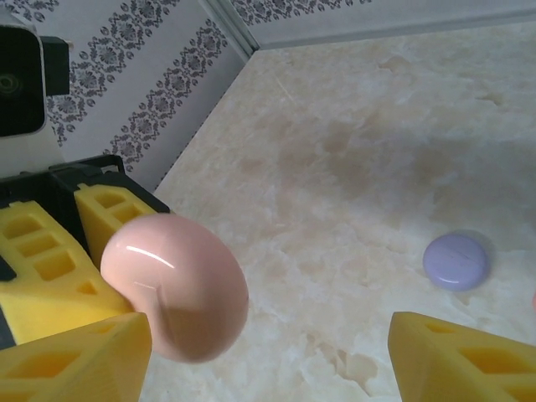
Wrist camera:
To line the gripper up with the purple case at pixel x=456, y=261, it needs to move 16 centimeters to the right.
Ignoring sideways offset, the purple case at pixel x=456, y=261 is ahead of the fingertips along the gripper's pointing direction by 15 centimeters.
